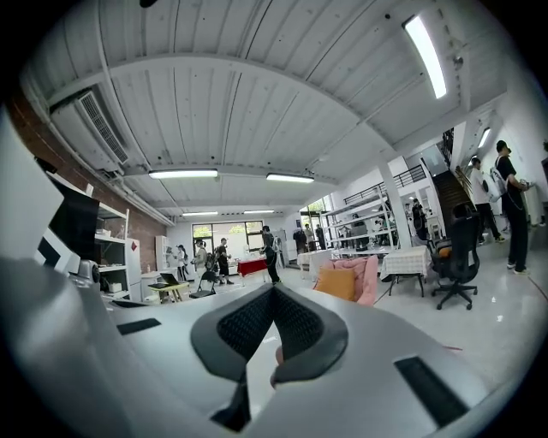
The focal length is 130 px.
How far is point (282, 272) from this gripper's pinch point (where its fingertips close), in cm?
524.1

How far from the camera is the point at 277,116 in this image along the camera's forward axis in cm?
154.5

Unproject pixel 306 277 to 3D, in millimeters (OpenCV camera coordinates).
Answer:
(944, 1647, 3572)

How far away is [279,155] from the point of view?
2.42 m

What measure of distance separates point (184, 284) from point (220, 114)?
2.50m

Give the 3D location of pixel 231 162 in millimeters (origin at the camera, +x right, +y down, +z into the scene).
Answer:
(-857, -1183, 2397)

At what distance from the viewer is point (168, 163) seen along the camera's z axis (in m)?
1.96

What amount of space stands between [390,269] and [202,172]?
3339mm

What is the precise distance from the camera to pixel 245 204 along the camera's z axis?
433.6cm

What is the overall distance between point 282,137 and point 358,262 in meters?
2.12

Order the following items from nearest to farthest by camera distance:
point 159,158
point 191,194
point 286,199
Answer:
1. point 159,158
2. point 191,194
3. point 286,199

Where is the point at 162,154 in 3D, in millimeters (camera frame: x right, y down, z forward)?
(-1943, -1160, 1689)

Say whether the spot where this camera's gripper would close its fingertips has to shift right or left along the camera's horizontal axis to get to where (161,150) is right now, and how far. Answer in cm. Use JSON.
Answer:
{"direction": "left", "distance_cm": 187.7}

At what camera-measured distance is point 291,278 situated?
12.884 feet

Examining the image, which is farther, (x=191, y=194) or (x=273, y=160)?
(x=191, y=194)

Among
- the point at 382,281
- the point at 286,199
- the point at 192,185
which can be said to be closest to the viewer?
the point at 382,281

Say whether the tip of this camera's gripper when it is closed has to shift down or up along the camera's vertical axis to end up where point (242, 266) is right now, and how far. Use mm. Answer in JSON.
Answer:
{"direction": "down", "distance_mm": 1210}

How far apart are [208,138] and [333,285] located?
2551 mm

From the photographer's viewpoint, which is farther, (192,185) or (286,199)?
(286,199)

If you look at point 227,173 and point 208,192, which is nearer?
point 227,173

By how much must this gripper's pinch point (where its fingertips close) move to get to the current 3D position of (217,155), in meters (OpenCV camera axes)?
(-1.030, -1.265, 2.019)

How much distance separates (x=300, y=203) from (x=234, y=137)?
12.461 ft

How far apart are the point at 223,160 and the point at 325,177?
279.2 cm

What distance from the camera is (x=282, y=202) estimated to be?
4873 millimetres

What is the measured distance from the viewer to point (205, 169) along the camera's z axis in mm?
1931

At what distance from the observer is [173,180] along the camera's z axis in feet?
8.24

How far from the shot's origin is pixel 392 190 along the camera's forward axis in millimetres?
2344
